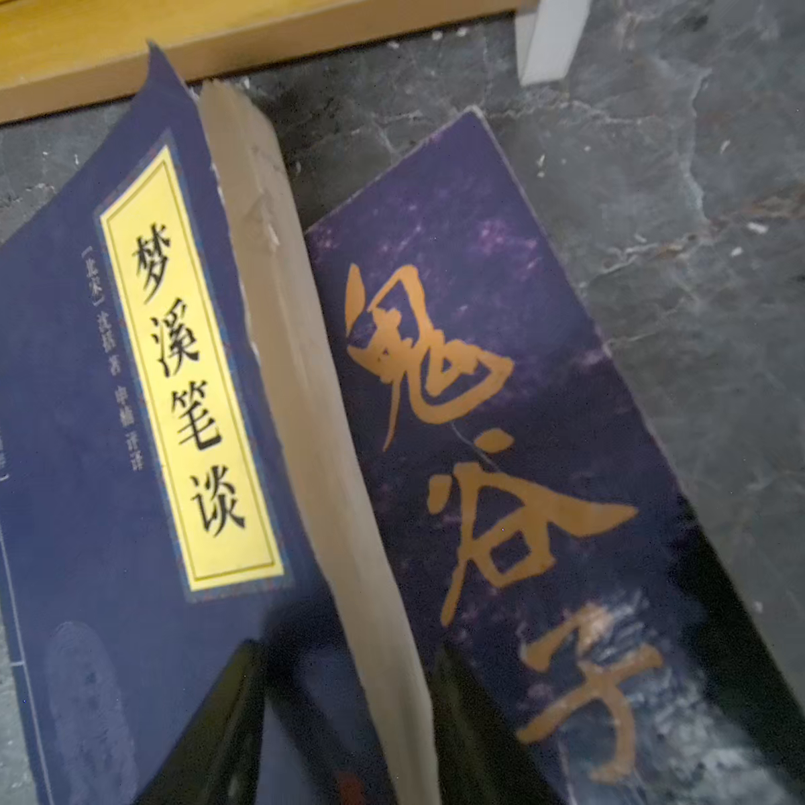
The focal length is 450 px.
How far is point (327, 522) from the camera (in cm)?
9.1
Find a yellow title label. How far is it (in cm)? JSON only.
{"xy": [177, 347], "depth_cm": 10.6}
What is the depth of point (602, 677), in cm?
10.3
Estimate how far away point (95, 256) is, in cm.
12.0
